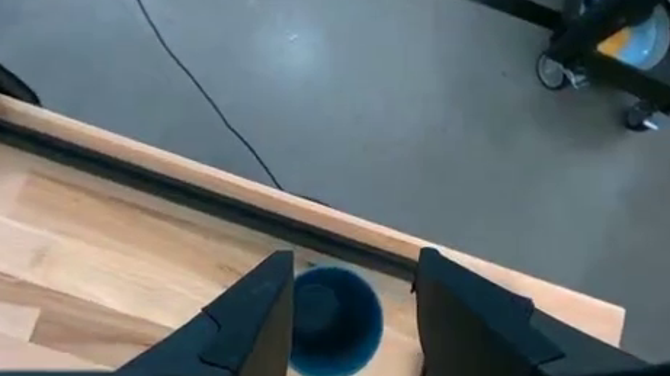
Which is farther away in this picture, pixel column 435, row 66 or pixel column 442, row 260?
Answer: pixel column 435, row 66
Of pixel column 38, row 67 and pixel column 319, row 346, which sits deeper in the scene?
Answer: pixel column 38, row 67
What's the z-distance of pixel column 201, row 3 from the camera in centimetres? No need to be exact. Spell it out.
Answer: one hundred thirty-nine centimetres
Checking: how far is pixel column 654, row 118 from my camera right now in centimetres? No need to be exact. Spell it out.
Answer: one hundred forty-five centimetres
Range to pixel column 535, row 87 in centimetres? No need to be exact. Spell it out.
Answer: one hundred fifty-three centimetres
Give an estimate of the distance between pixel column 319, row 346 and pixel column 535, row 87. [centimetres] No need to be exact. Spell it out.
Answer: one hundred thirty-nine centimetres
